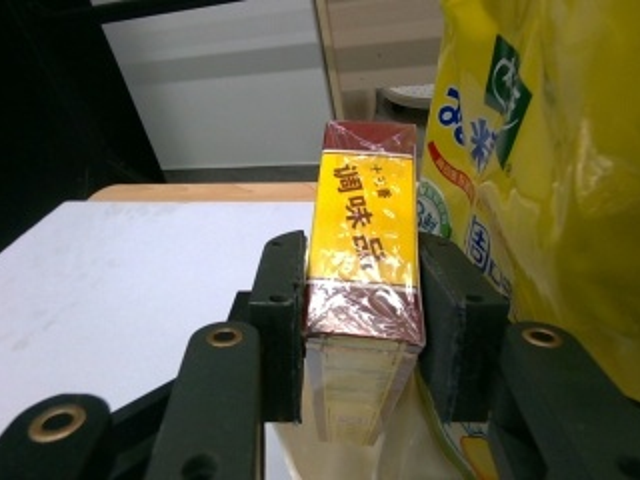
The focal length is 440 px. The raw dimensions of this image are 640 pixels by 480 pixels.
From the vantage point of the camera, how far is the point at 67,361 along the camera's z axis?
296 mm

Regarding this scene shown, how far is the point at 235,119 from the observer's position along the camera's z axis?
1450mm

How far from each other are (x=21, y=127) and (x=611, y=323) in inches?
59.02

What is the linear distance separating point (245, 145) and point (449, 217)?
1425 millimetres

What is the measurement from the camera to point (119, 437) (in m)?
0.061

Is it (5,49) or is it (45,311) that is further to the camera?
(5,49)

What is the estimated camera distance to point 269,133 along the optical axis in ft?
4.793

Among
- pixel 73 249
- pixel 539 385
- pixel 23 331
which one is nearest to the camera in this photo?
pixel 539 385

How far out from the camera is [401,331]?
0.082 metres

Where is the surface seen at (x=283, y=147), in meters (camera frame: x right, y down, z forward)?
(-0.126, -0.319, 1.487)

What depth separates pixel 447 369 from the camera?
0.079 meters

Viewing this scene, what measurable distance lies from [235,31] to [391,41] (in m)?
0.456

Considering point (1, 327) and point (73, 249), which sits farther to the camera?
point (73, 249)

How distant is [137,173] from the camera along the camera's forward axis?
4.601ft

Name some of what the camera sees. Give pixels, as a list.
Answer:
- yellow printed bag (587, 171)

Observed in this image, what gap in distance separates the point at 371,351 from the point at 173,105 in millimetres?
1547

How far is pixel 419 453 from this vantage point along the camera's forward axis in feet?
0.674

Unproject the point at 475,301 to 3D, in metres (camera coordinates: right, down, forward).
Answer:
(0.027, 0.011, 0.076)
